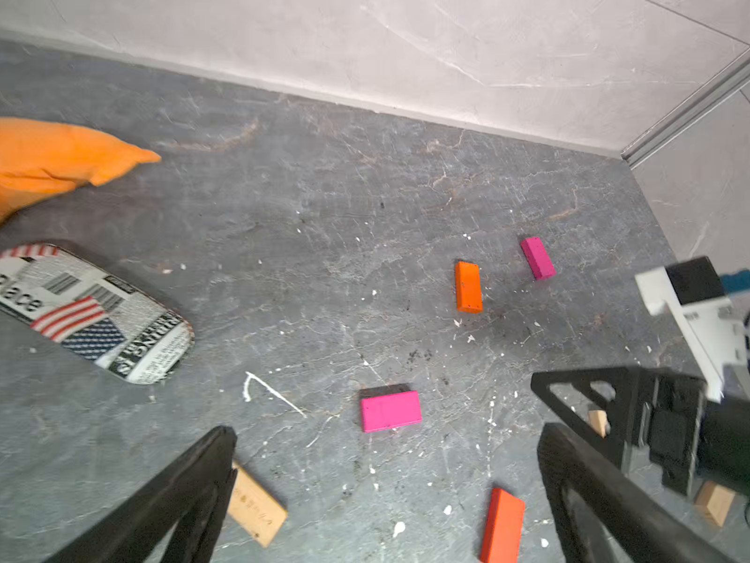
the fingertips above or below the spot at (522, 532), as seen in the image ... Above.
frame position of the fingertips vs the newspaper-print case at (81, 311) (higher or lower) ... Lower.
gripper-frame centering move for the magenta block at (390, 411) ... 0.2 cm to the right; 17.1 cm down.
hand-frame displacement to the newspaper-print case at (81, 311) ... 24.7 cm to the left; 5.5 cm down; 14.9 cm forward.
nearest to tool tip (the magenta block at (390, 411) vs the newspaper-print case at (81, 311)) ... The magenta block.
